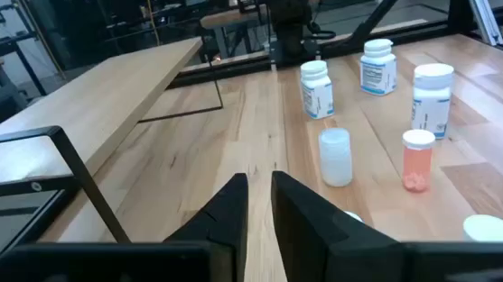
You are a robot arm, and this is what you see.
For alignment with the orange vial at (417, 160), would you move the gripper left or right?
(A) right
(B) left
A
Along the approach axis only, how far from the fingertips to the orange vial at (417, 160)?
(A) 6 inches
(B) 2 inches
(C) 4 inches
A
